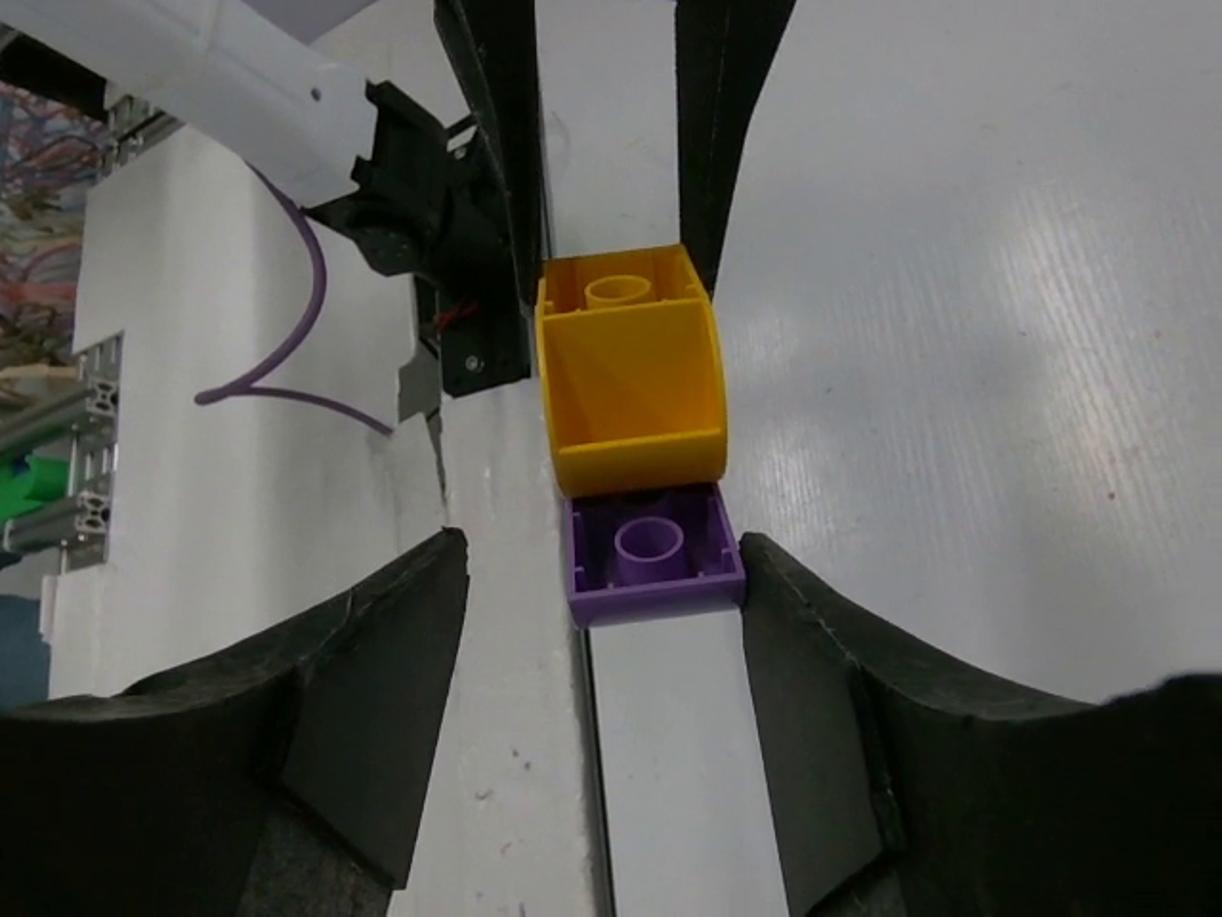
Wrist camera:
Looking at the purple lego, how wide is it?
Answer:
0.030 meters, roughly.
